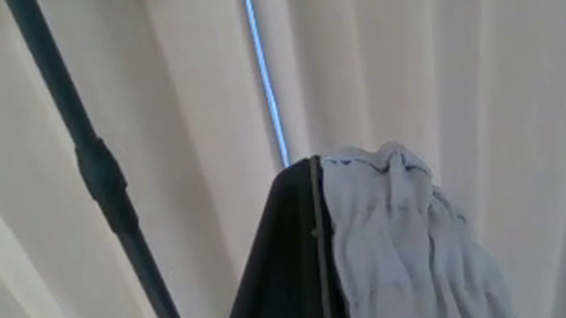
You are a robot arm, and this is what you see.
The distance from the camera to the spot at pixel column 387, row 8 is seventy-one centimetres.
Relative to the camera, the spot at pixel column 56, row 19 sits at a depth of sixty-seven centimetres.
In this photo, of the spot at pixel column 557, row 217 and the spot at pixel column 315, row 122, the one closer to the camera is the spot at pixel column 315, row 122.
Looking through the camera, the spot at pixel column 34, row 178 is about eighty-two centimetres away.
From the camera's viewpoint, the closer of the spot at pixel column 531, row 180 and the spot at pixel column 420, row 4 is the spot at pixel column 420, row 4.
